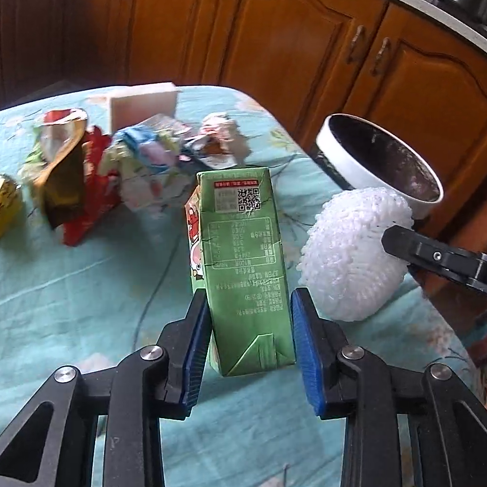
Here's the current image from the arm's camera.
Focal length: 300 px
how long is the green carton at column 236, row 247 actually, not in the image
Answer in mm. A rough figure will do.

82 millimetres.

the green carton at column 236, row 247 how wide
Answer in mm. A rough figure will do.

39 millimetres.

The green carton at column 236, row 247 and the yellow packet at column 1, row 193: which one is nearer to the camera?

The green carton.

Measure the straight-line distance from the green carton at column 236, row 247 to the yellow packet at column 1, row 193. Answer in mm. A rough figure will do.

198 millimetres.

